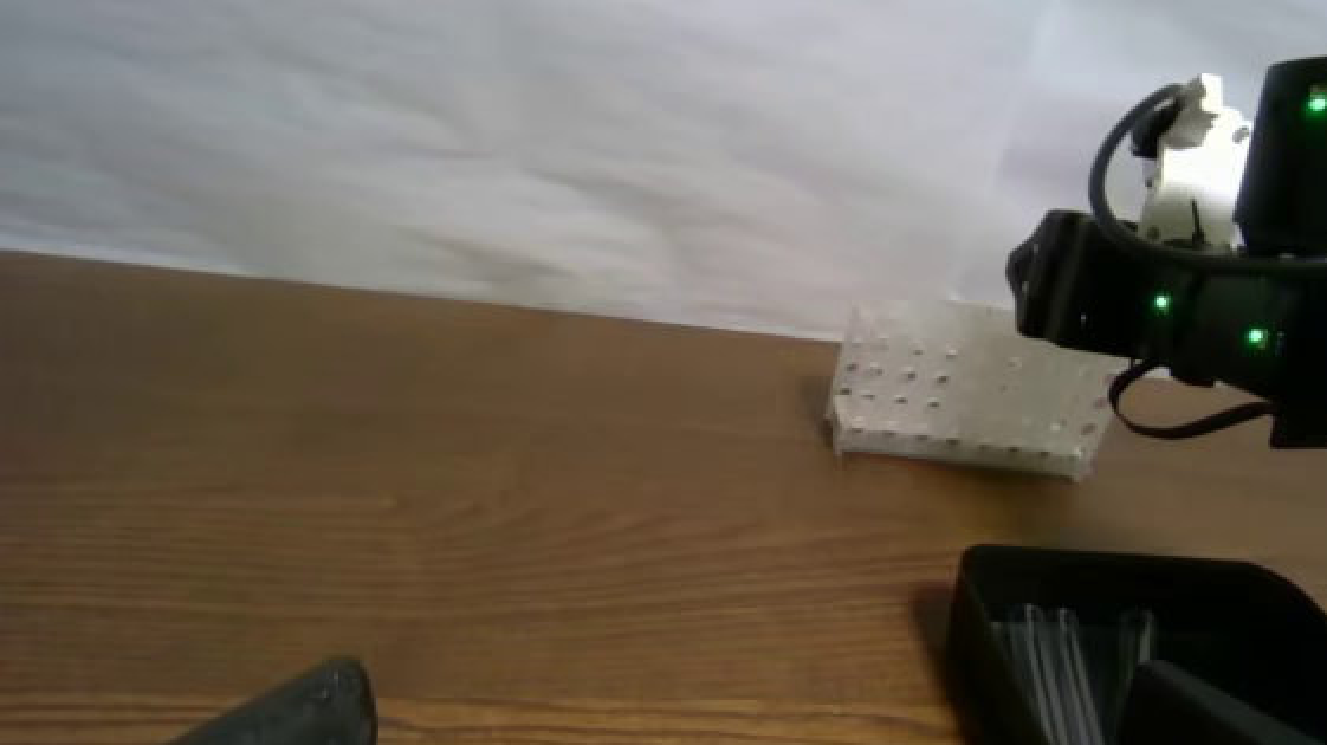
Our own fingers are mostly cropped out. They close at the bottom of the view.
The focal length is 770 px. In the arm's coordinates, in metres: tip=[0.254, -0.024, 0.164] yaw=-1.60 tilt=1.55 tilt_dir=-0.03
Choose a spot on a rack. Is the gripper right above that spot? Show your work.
Rack: pixel (971, 386)
Where the gripper would land: below the image
Gap right in the image: about 0.144 m
Gap up in the image: about 0.384 m
Image right, in the arm's axes = (cos(yaw), sin(yaw)) = (cos(-1.60), sin(-1.60)) = (-0.029, -1.000)
Image up, in the arm's axes = (-sin(yaw), cos(yaw)) = (1.000, -0.029)
Move = gap right * image right + gap up * image up = 0.144 * (-0.029, -1.000) + 0.384 * (1.000, -0.029) = (0.380, -0.155) m
New position = tip + move = (0.254, -0.024) + (0.380, -0.155) = (0.634, -0.179) m
Distance to move = sqrt(0.380^2 + (-0.155)^2) = 0.410 m
Lined up (within 0.02 m)? 0.410 >= 0.02, so no
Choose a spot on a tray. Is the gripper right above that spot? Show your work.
Tray: pixel (1231, 616)
Where the gripper would land: below the image
Gap right in the image: about 0.269 m
Gap up in the image: about 0.248 m
Image right, in the arm's axes = (cos(yaw), sin(yaw)) = (cos(-1.60), sin(-1.60)) = (-0.029, -1.000)
Image up, in the arm's axes = (-sin(yaw), cos(yaw)) = (1.000, -0.029)
Move = gap right * image right + gap up * image up = 0.269 * (-0.029, -1.000) + 0.248 * (1.000, -0.029) = (0.240, -0.276) m
New position = tip + move = (0.254, -0.024) + (0.240, -0.276) = (0.494, -0.300) m
Distance to move = sqrt(0.240^2 + (-0.276)^2) = 0.366 m
Lined up (within 0.02 m)? 0.366 >= 0.02, so no
